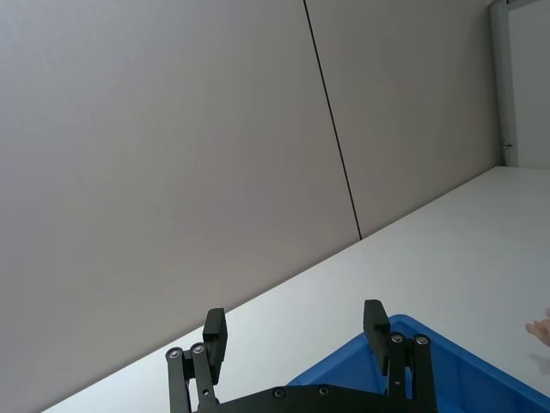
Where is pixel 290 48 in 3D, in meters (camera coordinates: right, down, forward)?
(0.021, -0.242, 0.536)

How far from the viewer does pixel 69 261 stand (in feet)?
1.438

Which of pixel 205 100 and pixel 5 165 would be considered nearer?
pixel 5 165

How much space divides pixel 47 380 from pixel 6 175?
27.4 centimetres

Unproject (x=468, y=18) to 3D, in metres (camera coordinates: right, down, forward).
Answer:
(0.383, -0.364, 0.667)

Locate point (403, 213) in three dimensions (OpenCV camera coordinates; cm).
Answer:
(26.2, 2.6, 69.9)

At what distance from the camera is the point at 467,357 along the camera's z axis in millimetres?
272

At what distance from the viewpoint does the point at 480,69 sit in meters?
0.706

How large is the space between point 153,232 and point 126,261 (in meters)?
0.052

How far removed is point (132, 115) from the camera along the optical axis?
45.5 cm

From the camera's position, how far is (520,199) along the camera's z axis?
2.080 feet

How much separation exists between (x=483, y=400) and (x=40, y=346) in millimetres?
504

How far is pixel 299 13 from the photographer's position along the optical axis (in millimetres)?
532

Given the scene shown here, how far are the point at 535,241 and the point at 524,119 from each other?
0.318 meters

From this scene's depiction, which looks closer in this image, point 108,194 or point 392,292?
point 108,194

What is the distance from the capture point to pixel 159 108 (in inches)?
18.42

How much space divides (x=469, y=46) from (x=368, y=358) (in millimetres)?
661

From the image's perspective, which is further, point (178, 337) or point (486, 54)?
point (486, 54)

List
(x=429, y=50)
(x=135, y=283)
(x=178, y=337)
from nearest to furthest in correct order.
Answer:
(x=135, y=283), (x=178, y=337), (x=429, y=50)

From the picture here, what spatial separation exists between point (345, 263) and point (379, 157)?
0.706 ft

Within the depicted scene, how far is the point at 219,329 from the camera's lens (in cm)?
16.9

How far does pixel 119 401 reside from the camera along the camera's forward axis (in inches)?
16.83

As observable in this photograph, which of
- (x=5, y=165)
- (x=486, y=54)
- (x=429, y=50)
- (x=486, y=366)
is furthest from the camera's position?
(x=486, y=54)
